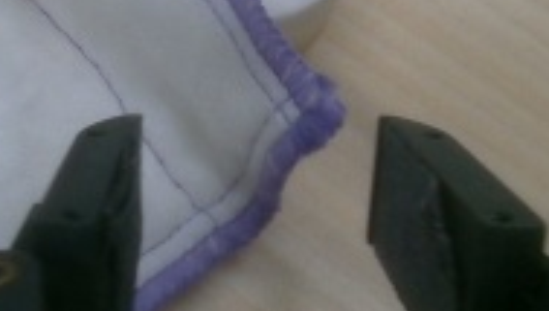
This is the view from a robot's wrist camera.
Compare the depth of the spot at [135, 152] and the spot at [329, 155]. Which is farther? the spot at [329, 155]
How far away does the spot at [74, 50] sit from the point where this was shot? 0.132 m
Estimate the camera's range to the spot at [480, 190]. 0.081 m
